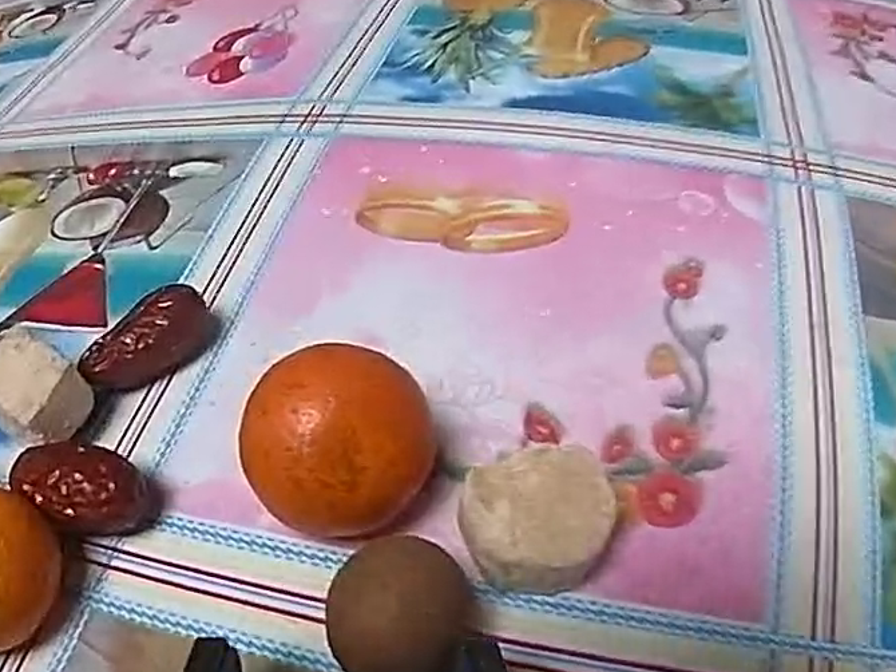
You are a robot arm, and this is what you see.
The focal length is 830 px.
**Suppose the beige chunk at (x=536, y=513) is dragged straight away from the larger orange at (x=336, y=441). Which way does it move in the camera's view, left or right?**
right

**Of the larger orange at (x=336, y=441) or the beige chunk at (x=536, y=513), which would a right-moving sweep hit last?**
the beige chunk

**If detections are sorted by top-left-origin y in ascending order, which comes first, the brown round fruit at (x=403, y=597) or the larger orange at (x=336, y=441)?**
the larger orange

